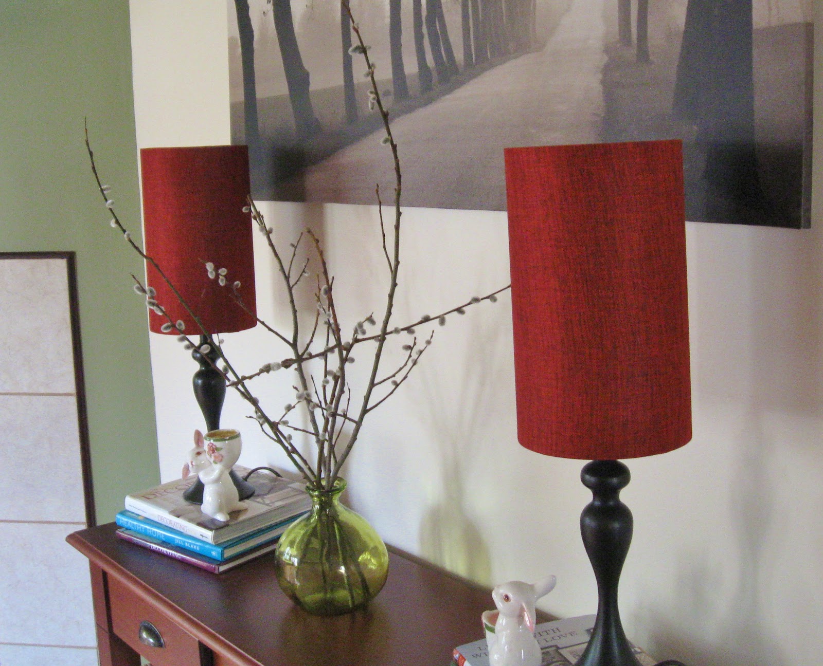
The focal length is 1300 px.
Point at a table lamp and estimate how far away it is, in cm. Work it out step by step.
Position in the image: (194, 242)
Edge pixels: (192, 148), (201, 501)
Span in pixels = √((201 - 192)² + (501 - 148)²) = 353 px
Actual span ≈ 53.1 cm
Depth = focal length · actual span / span in pixels = 1300 · 53.1 / 353 = 195.6 cm
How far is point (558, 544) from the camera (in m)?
1.758
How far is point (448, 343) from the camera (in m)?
1.867
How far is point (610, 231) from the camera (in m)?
1.367
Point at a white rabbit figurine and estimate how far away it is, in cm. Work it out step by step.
Position in the image: (216, 471)
Edge pixels: (212, 430), (222, 521)
Span in pixels = √((222 - 212)² + (521 - 430)²) = 92 px
Actual span ≈ 13.7 cm
Depth = focal length · actual span / span in pixels = 1300 · 13.7 / 92 = 193.6 cm
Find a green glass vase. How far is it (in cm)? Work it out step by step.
Position in the image: (330, 557)
Edge pixels: (325, 490), (335, 613)
Span in pixels = √((335 - 325)² + (613 - 490)²) = 123 px
Actual span ≈ 16.8 cm
Depth = focal length · actual span / span in pixels = 1300 · 16.8 / 123 = 177.6 cm
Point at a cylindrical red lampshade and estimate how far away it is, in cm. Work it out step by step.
Position in the image: (599, 298)
Edge pixels: (592, 146), (607, 459)
Span in pixels = √((607 - 592)² + (459 - 146)²) = 313 px
Actual span ≈ 33.4 cm
Depth = focal length · actual span / span in pixels = 1300 · 33.4 / 313 = 138.7 cm
